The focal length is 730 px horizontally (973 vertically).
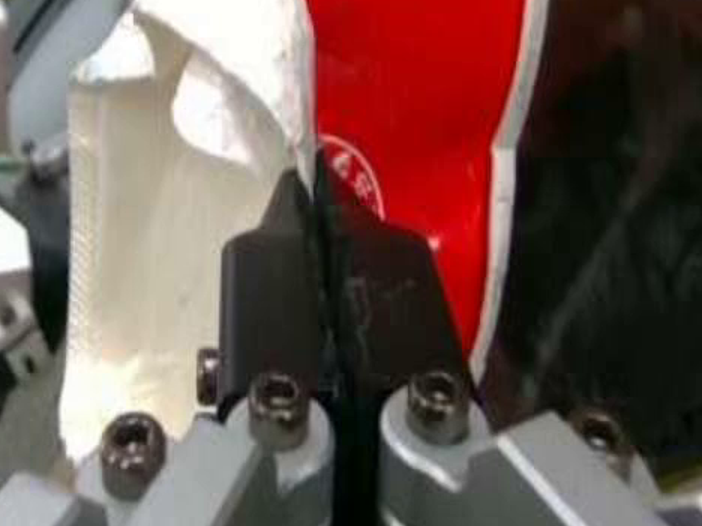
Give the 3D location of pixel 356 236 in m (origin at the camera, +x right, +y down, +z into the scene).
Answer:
(0.000, -0.004, 0.122)

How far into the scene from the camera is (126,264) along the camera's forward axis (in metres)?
0.16

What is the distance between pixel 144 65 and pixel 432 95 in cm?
6.3

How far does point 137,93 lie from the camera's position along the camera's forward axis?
0.15m

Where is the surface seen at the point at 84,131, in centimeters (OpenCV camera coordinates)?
(-5.8, -2.2, 15.1)

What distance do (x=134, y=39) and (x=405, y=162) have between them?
63mm

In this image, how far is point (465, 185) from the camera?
0.17m

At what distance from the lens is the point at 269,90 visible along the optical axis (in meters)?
0.13

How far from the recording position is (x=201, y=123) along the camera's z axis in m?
0.14

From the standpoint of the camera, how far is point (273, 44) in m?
0.13

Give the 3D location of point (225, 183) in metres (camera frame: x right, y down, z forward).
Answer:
(-0.025, -0.012, 0.144)

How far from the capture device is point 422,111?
16.4 cm

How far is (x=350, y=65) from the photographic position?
15.6 centimetres

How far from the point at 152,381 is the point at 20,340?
84 millimetres

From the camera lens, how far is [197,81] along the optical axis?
0.446 feet
